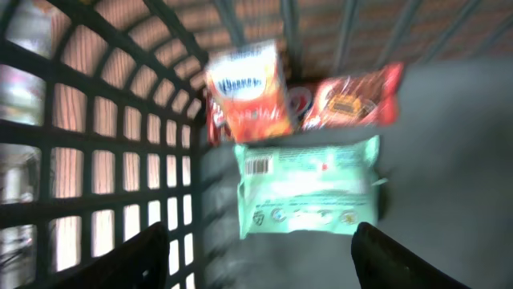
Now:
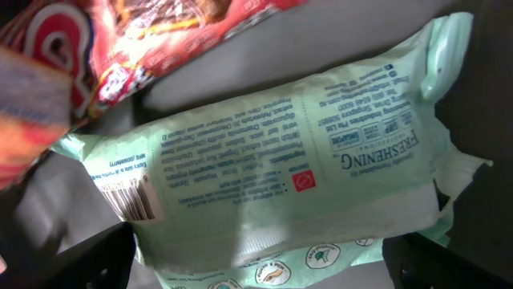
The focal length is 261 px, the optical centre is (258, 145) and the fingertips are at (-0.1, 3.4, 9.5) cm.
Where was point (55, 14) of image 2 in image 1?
[298, 91]
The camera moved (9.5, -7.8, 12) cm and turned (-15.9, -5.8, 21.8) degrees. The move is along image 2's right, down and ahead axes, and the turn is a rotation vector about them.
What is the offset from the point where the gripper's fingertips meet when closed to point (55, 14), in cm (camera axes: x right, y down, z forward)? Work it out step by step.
Match in image 1: (298, 91)
Lens distortion: small
Corrected for the turn = (298, 91) rotated by (15.9, 5.8, -21.8) degrees = (290, -10)
Shift in x = 290 − 55 = 235 px
Pixels from centre = 290 − 258 = 32 px
Depth = (focal length × move right − pixels from centre × move ahead) / shift = (261 × 9.5 − 32 × 12) / 235 = (2479.5 − 384) / 235 = 2095.5 / 235 = 8.9 cm
Right of the camera = (x − centre x) × depth / focal length = (55 − 258) × 8.9 / 261 = -6.9 cm
Down from the camera = (y − centre y) × depth / focal length = (14 − 145) × 8.9 / 261 = -4.5 cm
From the fingertips = (right, down, depth) − fingertips = (-6.9, -4.5, 8.9) − (-0.1, 3.4, 9.5) = (-6.8, -7.9, -0.6) cm
Would closing now pinch that exact spot? no
